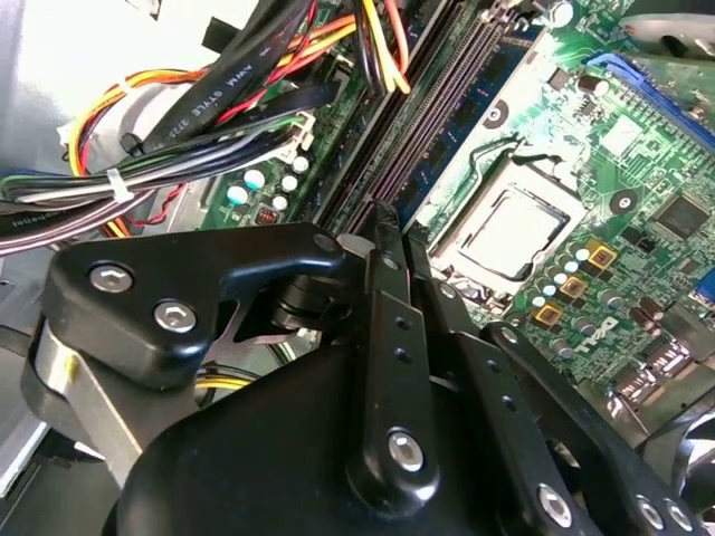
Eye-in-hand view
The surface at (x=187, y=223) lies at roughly 8in from the camera.
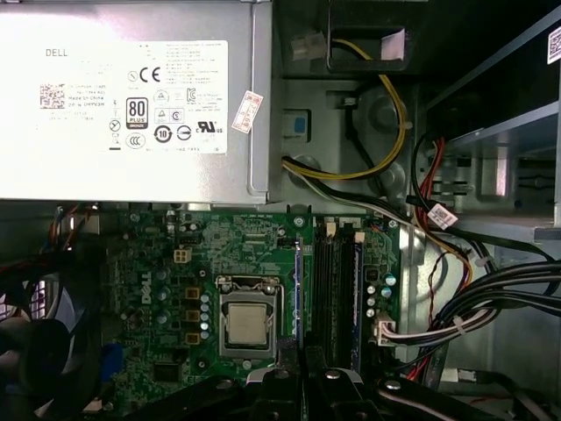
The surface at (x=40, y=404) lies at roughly 7in from the camera.
